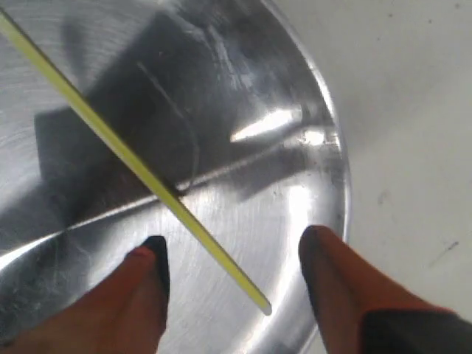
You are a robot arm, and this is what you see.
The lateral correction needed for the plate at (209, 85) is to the left.
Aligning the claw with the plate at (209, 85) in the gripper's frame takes 12 millimeters left and 49 millimeters up.
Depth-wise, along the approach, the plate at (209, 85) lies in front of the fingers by 64 millimeters.
